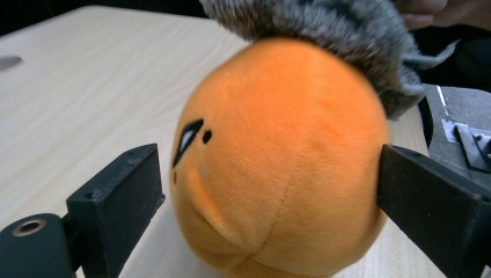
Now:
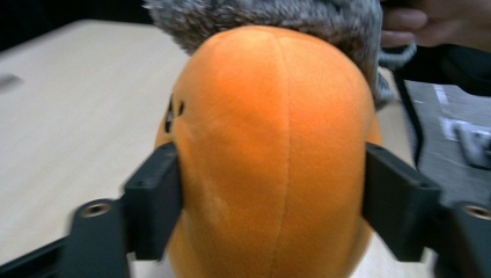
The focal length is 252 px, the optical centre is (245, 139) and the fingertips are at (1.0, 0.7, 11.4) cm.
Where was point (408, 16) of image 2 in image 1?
[429, 1]
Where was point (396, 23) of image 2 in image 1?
[417, 7]
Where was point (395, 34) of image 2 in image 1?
[415, 17]
